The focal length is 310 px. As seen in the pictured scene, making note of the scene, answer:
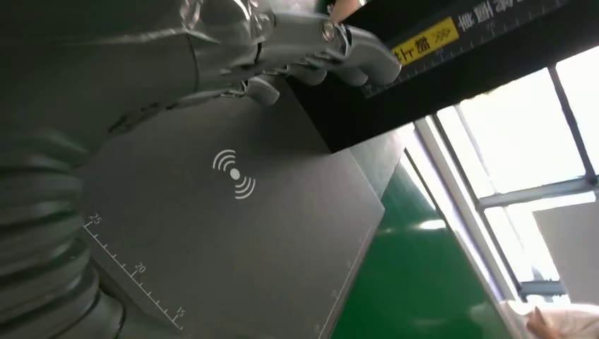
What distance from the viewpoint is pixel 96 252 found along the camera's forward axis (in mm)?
114

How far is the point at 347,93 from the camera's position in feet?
0.627
